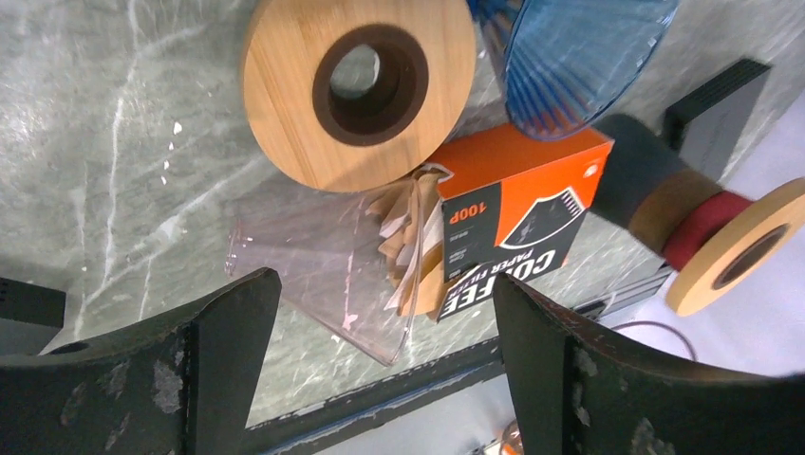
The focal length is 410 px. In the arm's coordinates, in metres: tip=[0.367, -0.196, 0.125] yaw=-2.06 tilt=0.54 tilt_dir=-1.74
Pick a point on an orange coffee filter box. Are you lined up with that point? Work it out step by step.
Orange coffee filter box: pixel (518, 187)
Where the gripper would land: (304, 162)
Offset right in the image ~ 0.123 m
Offset up in the image ~ -0.037 m
Image right, in the arm's axes = (cos(yaw), sin(yaw)) = (cos(-2.06), sin(-2.06)) = (-0.470, -0.883)
Image up, in the arm's axes = (-sin(yaw), cos(yaw)) = (0.883, -0.470)
Move = offset right * image right + offset up * image up = 0.123 * (-0.470, -0.883) + (-0.037) * (0.883, -0.470) = (-0.090, -0.091) m
Target = tip + move = (0.367, -0.196) + (-0.090, -0.091) = (0.277, -0.287) m
Length of the move = sqrt((-0.090)**2 + (-0.091)**2) = 0.128 m
Lined up (within 0.02 m)? 0.128 >= 0.02, so no
